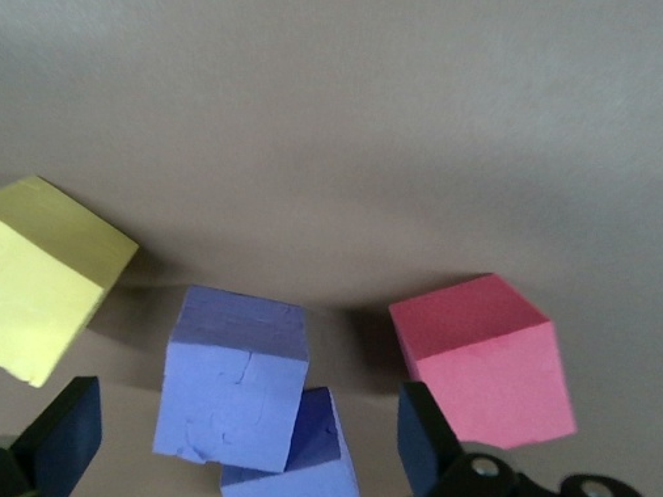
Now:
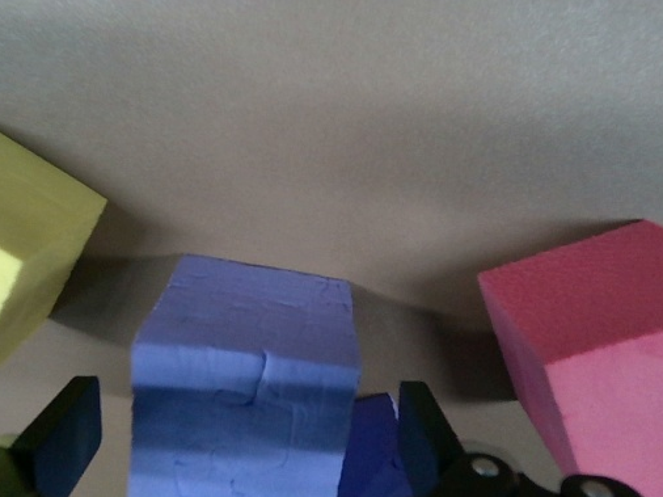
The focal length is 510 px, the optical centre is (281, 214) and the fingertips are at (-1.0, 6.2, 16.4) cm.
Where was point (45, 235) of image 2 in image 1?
[109, 271]
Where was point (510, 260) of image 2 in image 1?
[409, 297]
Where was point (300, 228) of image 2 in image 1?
[272, 270]
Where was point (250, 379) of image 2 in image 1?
[240, 367]
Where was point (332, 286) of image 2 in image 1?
[292, 310]
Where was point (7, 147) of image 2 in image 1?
[73, 207]
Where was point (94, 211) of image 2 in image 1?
[130, 253]
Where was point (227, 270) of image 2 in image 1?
[221, 297]
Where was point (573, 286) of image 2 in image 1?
[443, 313]
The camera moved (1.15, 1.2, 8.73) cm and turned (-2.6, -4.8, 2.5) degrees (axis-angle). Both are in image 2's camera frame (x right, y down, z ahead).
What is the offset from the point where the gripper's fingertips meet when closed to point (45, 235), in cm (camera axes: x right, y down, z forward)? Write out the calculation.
In image 1: (109, 271)
Lens distortion: small
With the camera's turn undone = (109, 271) rotated by (2.6, 4.8, -2.5) degrees = (158, 253)
Shift in x = 158 - 45 = 113 px
Pixels from centre = 158 - 281 = -123 px
Depth = (focal length · move right - pixels from centre · move ahead) / shift = (510 · 1.15 - (-123) · 8.73) / 113 = (586.5 - (-1073.79)) / 113 = 1660.29 / 113 = 14.7 cm
Right of the camera = (x - centre x) · depth / focal length = (45 - 281) · 14.7 / 510 = -6.8 cm
Down from the camera = (y - centre y) · depth / focal length = (235 - 214) · 14.7 / 510 = 0.6 cm
Offset = (right, down, depth) - fingertips = (-6.8, 0.6, 14.7) - (-1.0, 6.2, 16.4) = (-5.8, -5.6, -1.7) cm
Between the fingers? no
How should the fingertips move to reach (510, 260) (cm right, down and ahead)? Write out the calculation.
In image 1: (409, 297)
Lens distortion: small
With the camera's turn undone = (409, 297) rotated by (2.6, 4.8, -2.5) degrees = (458, 268)
Shift in x = 458 - 510 = -52 px
Pixels from centre = 458 - 281 = 177 px
Depth = (focal length · move right - pixels from centre · move ahead) / shift = (510 · 1.15 - 177 · 8.73) / (-52) = (586.5 - 1545.21) / (-52) = -958.71 / (-52) = 18.4 cm
Right of the camera = (x - centre x) · depth / focal length = (510 - 281) · 18.4 / 510 = 8.3 cm
Down from the camera = (y - centre y) · depth / focal length = (260 - 214) · 18.4 / 510 = 1.7 cm
Offset = (right, down, depth) - fingertips = (8.3, 1.7, 18.4) - (-1.0, 6.2, 16.4) = (9.3, -4.5, 2.0) cm
Between the fingers? no
